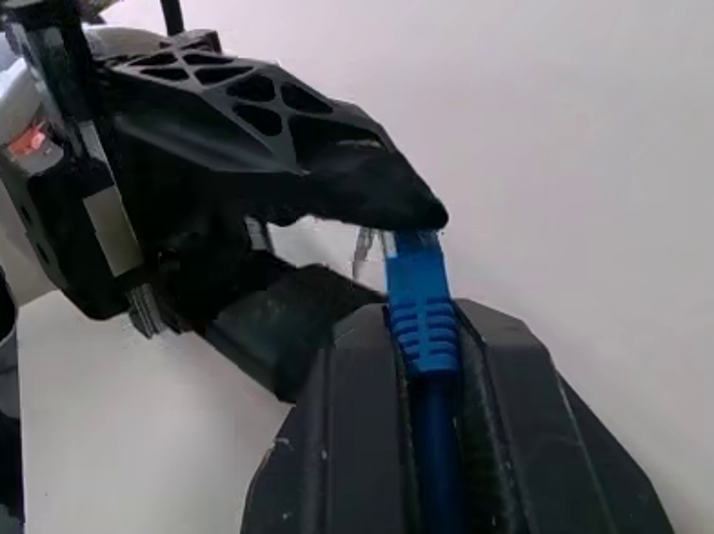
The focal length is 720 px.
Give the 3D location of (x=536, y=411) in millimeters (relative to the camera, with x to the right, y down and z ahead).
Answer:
(17, 14, 69)

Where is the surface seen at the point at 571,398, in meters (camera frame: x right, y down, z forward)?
(0.021, 0.013, 0.072)

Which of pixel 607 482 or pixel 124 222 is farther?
pixel 124 222

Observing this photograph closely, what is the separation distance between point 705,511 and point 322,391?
132 millimetres

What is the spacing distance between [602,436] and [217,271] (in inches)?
4.50

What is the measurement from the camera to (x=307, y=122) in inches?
4.60

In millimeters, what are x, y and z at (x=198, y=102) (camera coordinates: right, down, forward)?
(-27, -28, 123)

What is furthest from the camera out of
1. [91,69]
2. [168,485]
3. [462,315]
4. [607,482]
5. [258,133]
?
[168,485]

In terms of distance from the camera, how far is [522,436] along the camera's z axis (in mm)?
66

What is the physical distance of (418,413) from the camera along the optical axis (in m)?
0.082

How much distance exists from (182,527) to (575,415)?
0.590 feet

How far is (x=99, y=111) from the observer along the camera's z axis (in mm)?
145

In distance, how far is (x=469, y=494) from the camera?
7.4 cm

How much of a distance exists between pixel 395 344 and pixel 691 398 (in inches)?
5.24

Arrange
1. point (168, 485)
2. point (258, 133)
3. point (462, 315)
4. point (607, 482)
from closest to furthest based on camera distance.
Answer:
point (607, 482) → point (462, 315) → point (258, 133) → point (168, 485)

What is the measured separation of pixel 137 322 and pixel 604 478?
0.512 ft

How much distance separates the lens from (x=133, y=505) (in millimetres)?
233

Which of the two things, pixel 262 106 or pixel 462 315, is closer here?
pixel 462 315

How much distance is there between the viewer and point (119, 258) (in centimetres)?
16.7

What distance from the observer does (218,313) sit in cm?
16.6

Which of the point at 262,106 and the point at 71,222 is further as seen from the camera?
the point at 71,222

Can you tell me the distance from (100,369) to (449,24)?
0.784 ft

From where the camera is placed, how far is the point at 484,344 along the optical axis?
0.077m
